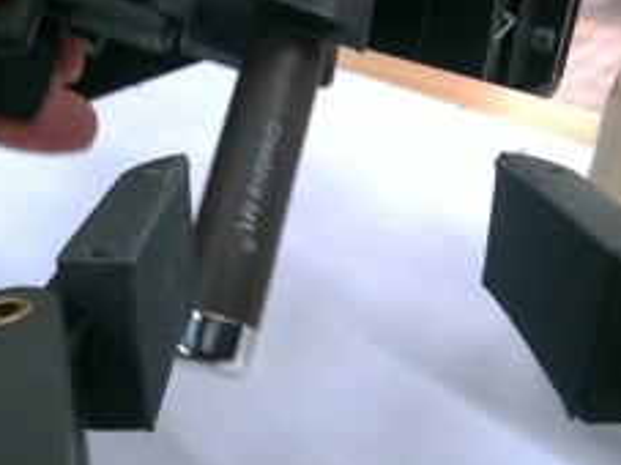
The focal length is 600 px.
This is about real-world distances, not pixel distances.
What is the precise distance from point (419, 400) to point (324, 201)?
131 millimetres

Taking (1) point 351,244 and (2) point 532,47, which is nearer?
(1) point 351,244

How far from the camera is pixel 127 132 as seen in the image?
0.371m

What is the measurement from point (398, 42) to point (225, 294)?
1449mm

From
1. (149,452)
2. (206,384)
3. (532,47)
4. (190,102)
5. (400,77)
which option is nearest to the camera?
(149,452)

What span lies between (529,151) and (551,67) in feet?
5.789

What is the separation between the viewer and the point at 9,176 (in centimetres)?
32.6

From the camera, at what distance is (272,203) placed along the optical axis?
0.124 m

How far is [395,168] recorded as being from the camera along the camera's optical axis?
34.1 cm

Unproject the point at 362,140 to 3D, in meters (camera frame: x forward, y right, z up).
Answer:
(0.368, 0.032, 0.057)

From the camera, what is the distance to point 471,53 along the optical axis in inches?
57.28

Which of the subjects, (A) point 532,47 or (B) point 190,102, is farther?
(A) point 532,47

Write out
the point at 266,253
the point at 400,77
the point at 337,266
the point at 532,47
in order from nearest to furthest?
the point at 266,253 → the point at 337,266 → the point at 400,77 → the point at 532,47

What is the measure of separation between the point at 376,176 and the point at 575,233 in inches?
9.76

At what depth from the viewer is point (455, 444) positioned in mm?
195

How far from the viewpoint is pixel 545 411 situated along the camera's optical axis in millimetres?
205

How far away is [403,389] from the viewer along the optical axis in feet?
0.696

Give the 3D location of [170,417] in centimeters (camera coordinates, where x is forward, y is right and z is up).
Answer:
(20.2, -4.7, -6.2)

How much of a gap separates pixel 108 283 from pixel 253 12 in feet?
0.276

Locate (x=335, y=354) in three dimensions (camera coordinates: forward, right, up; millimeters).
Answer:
(226, 9, -46)

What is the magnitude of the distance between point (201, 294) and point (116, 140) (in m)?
0.274

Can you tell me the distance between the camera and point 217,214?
0.120m

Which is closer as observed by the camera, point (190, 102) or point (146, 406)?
point (146, 406)
